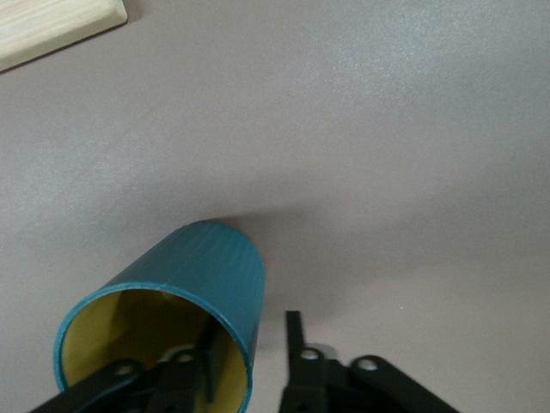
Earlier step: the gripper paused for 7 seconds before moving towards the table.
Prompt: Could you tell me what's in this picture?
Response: A black gripper has one finger inside a cup lying on a plain grey surface, with the corner of a pale, wood-like object at the upper left.

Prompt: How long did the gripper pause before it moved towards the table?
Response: It paused for 7 seconds.

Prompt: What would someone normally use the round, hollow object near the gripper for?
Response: Holding drinks

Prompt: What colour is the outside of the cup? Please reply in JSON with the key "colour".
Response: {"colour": "blue"}

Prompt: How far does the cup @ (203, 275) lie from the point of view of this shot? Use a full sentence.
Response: The cup @ (203, 275) has a depth from the camera of 142 mm.

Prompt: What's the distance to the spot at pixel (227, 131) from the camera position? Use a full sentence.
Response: The distance from the camera to the spot at pixel (227, 131) is 201 mm.

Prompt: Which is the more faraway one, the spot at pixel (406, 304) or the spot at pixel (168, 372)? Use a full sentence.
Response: Measured from the camera, the farther of the spot at pixel (406, 304) and the spot at pixel (168, 372) is the spot at pixel (406, 304).

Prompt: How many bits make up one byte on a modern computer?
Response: Eight bits

